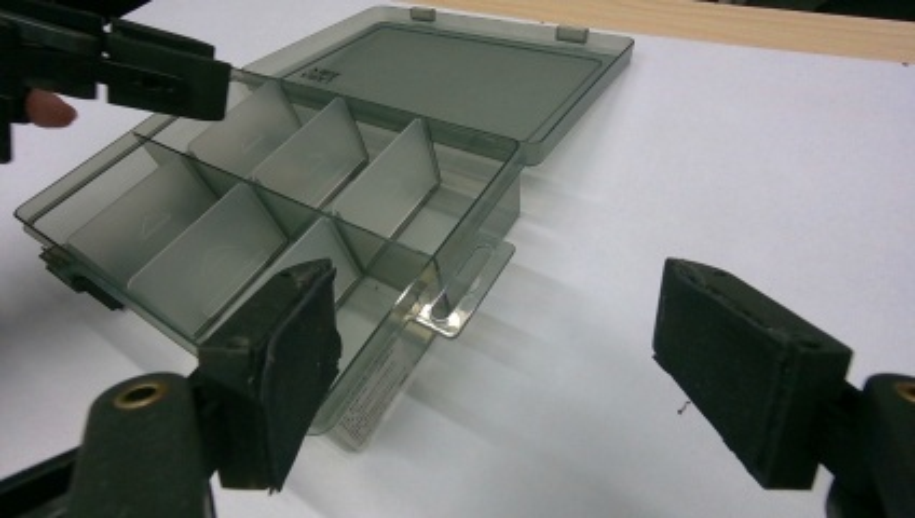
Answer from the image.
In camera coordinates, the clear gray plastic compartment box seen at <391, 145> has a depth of 19.9 centimeters.
